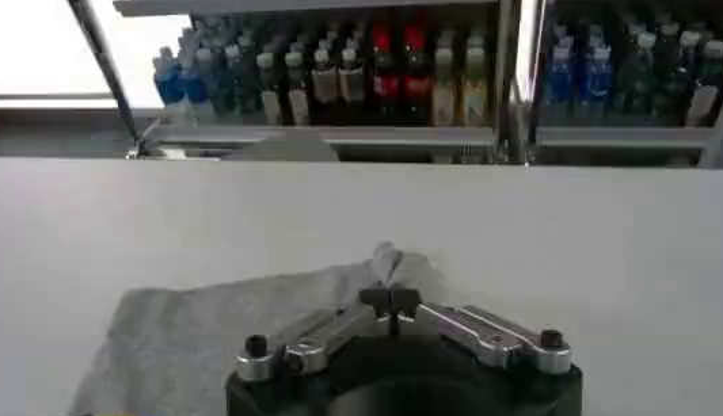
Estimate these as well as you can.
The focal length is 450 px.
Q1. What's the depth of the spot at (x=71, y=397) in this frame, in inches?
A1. 7.9

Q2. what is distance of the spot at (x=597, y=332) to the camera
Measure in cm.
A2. 19.5

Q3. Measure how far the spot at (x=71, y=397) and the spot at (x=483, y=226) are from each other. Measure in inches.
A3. 8.5

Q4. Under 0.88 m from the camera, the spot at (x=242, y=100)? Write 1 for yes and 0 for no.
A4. 0

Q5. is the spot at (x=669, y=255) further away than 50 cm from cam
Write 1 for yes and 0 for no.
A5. 0

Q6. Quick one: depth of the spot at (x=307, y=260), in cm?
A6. 24.9

